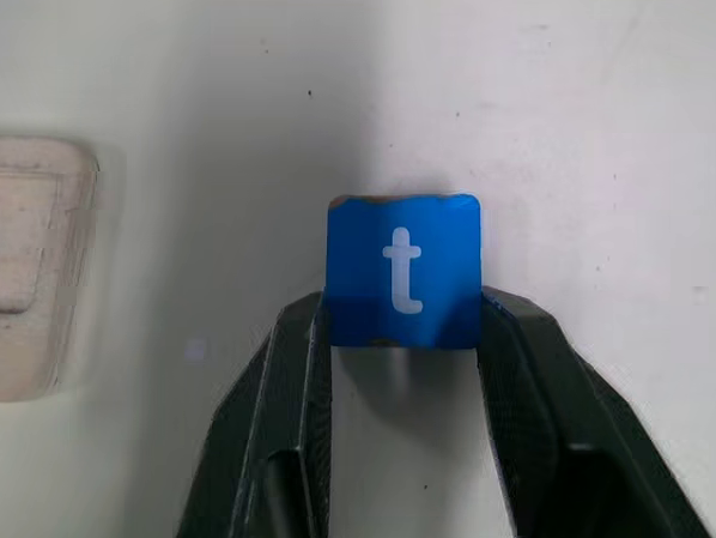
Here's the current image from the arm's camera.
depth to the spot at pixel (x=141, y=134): 0.127 m
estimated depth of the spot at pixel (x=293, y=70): 0.131 m
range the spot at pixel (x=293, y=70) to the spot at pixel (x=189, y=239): 0.055 m
